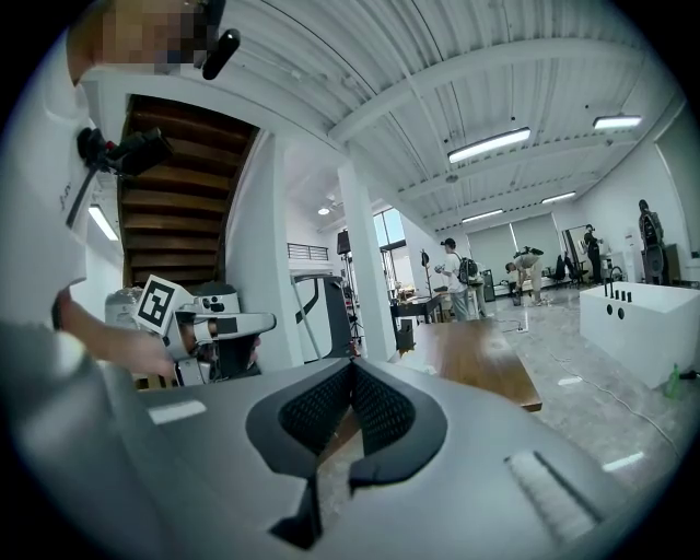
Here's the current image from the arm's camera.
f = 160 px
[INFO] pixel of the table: x=482, y=362
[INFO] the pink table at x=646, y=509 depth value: Pink table not visible.
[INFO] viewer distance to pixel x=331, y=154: 1.57 meters.
